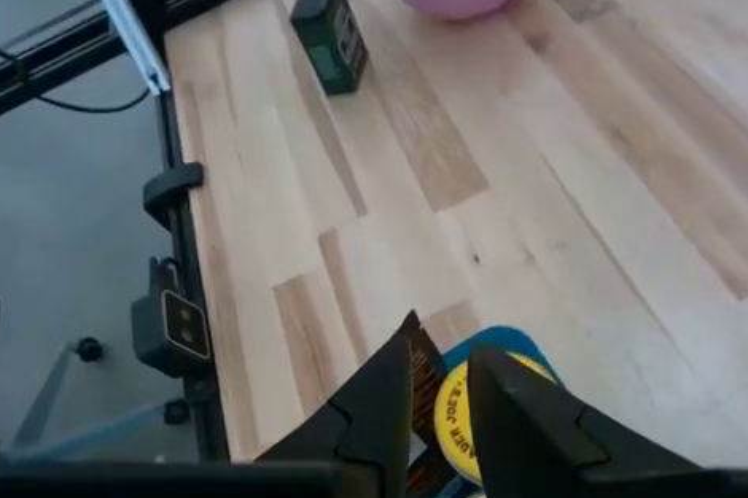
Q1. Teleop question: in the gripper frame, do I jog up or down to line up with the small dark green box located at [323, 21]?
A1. Move the gripper up.

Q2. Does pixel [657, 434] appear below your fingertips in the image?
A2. Yes.

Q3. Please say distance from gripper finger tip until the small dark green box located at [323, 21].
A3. 369mm away.

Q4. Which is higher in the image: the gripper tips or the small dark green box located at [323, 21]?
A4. In the image, the small dark green box located at [323, 21] appears higher than the gripper tips.

